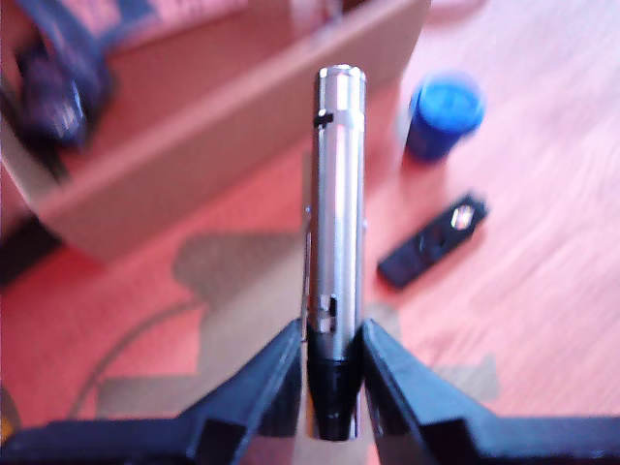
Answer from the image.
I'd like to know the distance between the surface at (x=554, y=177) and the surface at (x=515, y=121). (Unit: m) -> I'd say 0.041 meters.
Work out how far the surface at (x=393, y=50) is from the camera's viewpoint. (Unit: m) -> It's roughly 0.235 meters from the lens.
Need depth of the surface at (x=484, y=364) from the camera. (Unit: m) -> It's about 0.218 meters away.
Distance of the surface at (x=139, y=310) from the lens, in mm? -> Close to 220 millimeters.
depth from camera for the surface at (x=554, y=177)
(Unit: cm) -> Close to 25.5 centimeters.
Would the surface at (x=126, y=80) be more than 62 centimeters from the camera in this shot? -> Nope.
